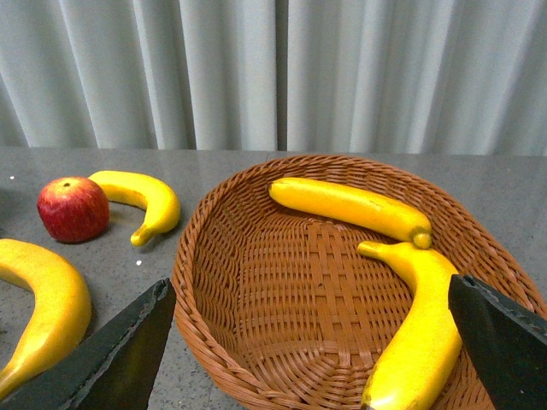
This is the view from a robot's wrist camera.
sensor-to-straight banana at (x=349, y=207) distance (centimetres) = 36.7
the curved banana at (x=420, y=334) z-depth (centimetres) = 21.2
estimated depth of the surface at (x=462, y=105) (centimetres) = 60.4
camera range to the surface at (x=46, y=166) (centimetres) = 57.7
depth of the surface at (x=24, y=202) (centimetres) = 46.7
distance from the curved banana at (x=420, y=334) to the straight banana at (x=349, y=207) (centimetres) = 17.5
